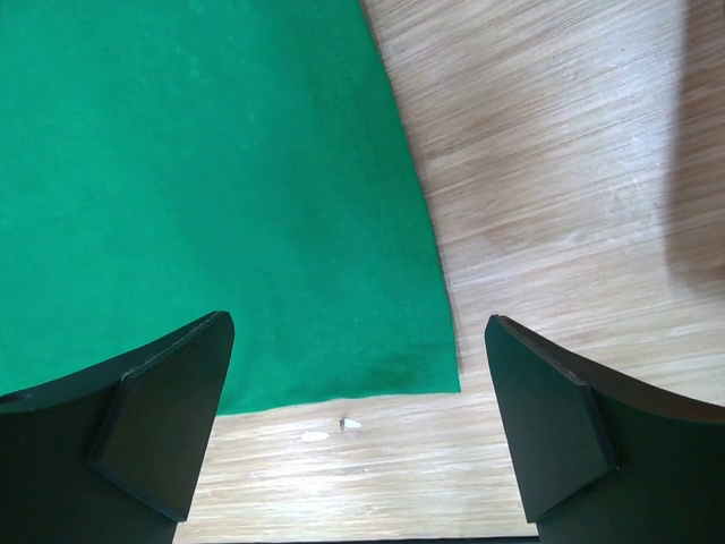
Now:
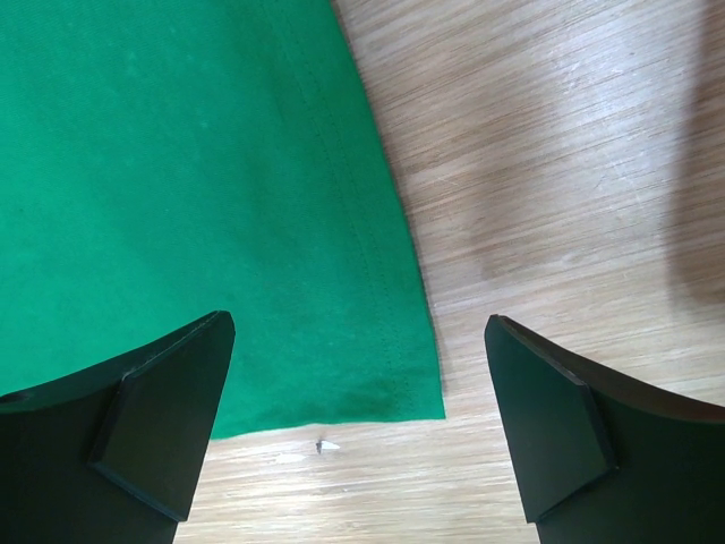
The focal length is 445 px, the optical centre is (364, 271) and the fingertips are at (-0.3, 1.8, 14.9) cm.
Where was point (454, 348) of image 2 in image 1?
[470, 325]
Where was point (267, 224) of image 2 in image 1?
[303, 206]
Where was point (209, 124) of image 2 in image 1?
[256, 116]
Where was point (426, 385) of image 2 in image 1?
[443, 358]
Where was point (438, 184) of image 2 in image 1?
[454, 168]
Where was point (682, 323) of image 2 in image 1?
[683, 300]
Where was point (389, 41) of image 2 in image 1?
[412, 43]
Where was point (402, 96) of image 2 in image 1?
[423, 91]
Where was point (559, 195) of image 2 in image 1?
[562, 177]
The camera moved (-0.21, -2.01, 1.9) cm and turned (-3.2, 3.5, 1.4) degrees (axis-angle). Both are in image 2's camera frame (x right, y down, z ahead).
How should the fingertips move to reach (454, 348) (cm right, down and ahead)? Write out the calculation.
In image 1: (470, 325)
Lens distortion: small
Without the rotation = (470, 325) rotated by (3.2, -3.5, -1.4) degrees = (442, 297)
Shift in y = 297 − 348 = -51 px
Pixels from centre = 297 − 271 = 26 px
Depth = (focal length × move down − pixels from centre × move ahead) / shift = (445 × (-2.01) − 26 × 1.9) / (-51) = (-894.45 − 49.4) / (-51) = -943.85 / (-51) = 18.5 cm
Right of the camera = (x − centre x) × depth / focal length = (454 − 364) × 18.5 / 445 = 3.7 cm
Down from the camera = (y − centre y) × depth / focal length = (348 − 271) × 18.5 / 445 = 3.2 cm
From the fingertips = (right, down, depth) − fingertips = (3.7, 3.2, 18.5) − (-0.3, 1.8, 14.9) = (4.0, 1.4, 3.6) cm
Is that point where the fingertips would close? no
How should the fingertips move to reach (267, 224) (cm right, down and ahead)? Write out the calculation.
In image 1: (303, 206)
Lens distortion: small
Without the rotation = (303, 206) rotated by (3.2, -3.5, -1.4) degrees = (272, 181)
Shift in y = 181 − 224 = -43 px
Pixels from centre = 181 − 271 = -90 px
Depth = (focal length × move down − pixels from centre × move ahead) / shift = (445 × (-2.01) − (-90) × 1.9) / (-43) = (-894.45 − (-171)) / (-43) = -723.45 / (-43) = 16.8 cm
Right of the camera = (x − centre x) × depth / focal length = (267 − 364) × 16.8 / 445 = -3.7 cm
Down from the camera = (y − centre y) × depth / focal length = (224 − 271) × 16.8 / 445 = -1.8 cm
From the fingertips = (right, down, depth) − fingertips = (-3.7, -1.8, 16.8) − (-0.3, 1.8, 14.9) = (-3.4, -3.6, 1.9) cm
Is that point where the fingertips would close? no
